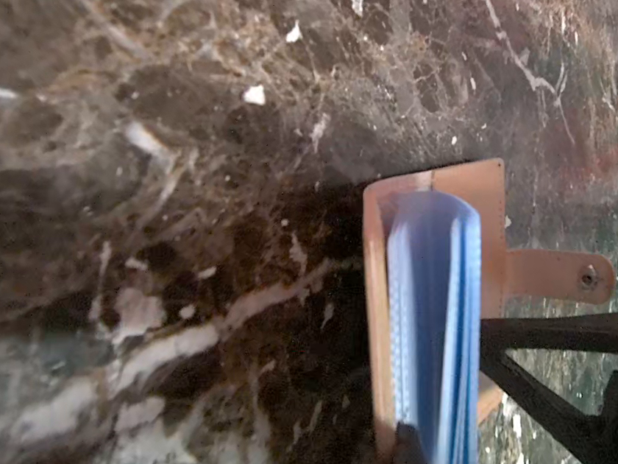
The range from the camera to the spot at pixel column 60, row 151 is 92 millimeters.
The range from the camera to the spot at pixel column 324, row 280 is 141 millimeters.
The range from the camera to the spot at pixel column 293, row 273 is 132 millimeters.
